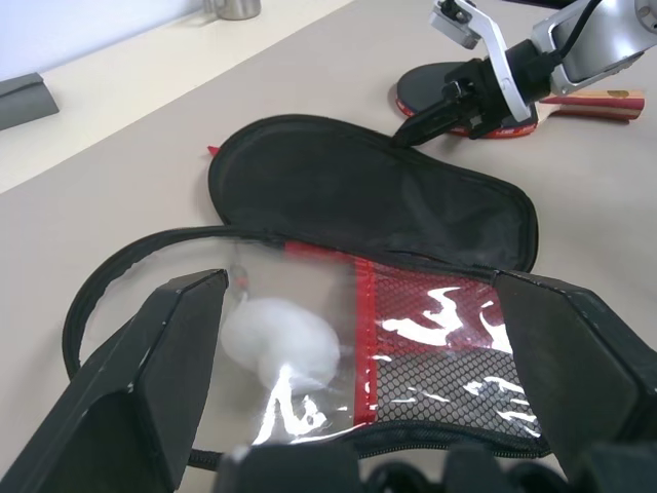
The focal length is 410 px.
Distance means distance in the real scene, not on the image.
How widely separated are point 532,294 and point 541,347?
0.011 m

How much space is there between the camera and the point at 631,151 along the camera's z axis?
14.99 inches

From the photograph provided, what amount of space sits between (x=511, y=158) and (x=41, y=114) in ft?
1.644

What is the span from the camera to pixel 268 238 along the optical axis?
305mm

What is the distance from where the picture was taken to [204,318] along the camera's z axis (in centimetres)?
8.5

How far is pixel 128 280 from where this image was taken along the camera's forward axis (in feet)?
0.926

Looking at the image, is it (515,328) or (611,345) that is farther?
(515,328)

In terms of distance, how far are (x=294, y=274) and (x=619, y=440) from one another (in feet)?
0.774

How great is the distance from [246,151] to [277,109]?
85 millimetres

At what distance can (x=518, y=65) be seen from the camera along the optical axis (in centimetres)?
30.0

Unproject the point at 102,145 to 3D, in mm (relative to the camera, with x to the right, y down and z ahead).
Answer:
(-223, -102, 401)

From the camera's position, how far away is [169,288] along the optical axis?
0.079m

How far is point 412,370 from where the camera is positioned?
22.9 centimetres

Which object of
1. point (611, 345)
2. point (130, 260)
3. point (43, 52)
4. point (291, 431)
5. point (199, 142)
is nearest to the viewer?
point (611, 345)

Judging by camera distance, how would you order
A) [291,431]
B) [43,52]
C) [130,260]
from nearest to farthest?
[291,431] < [130,260] < [43,52]

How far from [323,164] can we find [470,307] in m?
0.176

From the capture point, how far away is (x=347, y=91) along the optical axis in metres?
0.456

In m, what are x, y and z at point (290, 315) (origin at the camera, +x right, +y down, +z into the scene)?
(-0.024, 0.042, 0.257)

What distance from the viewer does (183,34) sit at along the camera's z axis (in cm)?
59.0

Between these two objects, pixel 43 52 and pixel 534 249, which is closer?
pixel 534 249

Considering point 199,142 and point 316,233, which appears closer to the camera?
point 316,233

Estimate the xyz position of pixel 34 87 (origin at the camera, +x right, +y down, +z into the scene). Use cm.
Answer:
(-32.9, -18.0, 45.3)

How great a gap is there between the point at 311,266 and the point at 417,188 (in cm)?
11.5
